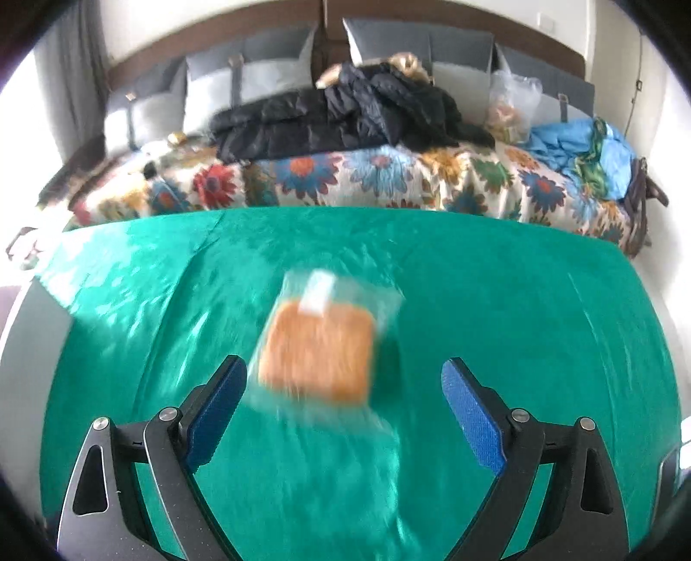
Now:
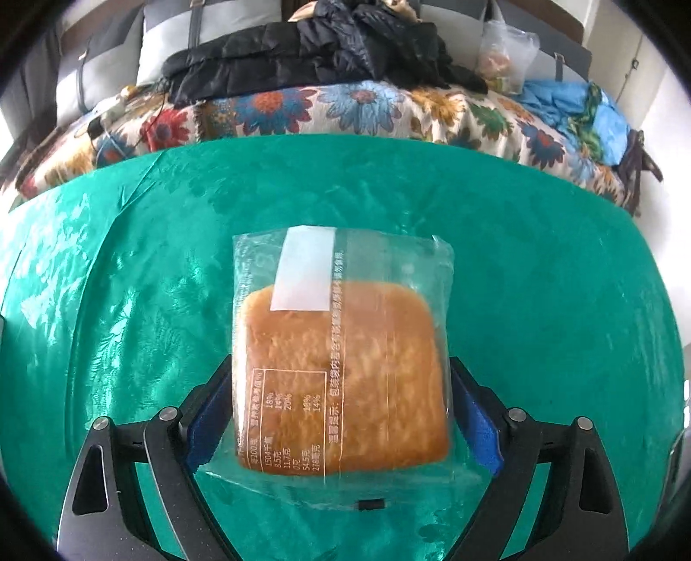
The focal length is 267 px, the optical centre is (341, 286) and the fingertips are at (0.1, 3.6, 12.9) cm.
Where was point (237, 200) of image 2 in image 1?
[281, 254]
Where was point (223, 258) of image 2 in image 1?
[271, 290]
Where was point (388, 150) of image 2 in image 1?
[384, 219]
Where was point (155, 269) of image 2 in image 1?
[223, 295]
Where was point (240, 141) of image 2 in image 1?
[281, 210]
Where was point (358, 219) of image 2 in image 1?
[357, 270]
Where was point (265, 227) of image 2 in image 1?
[298, 272]
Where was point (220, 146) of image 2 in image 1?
[266, 213]
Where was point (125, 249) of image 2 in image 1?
[200, 280]
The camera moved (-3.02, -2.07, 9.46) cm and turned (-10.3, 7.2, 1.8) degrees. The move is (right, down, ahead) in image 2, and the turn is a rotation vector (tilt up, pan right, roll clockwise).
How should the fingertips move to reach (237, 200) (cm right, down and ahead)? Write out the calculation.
In image 1: (281, 254)
Lens distortion: small
Corrected for the turn = (281, 254) rotated by (10.3, -7.2, -1.8) degrees = (239, 204)
Parallax in y = 204 − 200 = 4 px, too small to triangulate
Depth ≈ 17.6 cm
Right of the camera ≈ -7.5 cm
Down from the camera ≈ -6.2 cm
From the fingertips = (right, down, depth) − fingertips = (-7.5, -6.2, 17.6) − (0.1, 3.6, 12.9) = (-7.6, -9.8, 4.7) cm
Between the fingers? no
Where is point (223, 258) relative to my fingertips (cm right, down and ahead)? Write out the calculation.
In image 1: (271, 290)
Lens distortion: too large to triangulate
Depth ≈ 15.3 cm
Right of the camera ≈ -7.3 cm
Down from the camera ≈ -1.7 cm
From the fingertips = (right, down, depth) − fingertips = (-7.3, -1.7, 15.3) − (0.1, 3.6, 12.9) = (-7.4, -5.3, 2.4) cm
Between the fingers? no
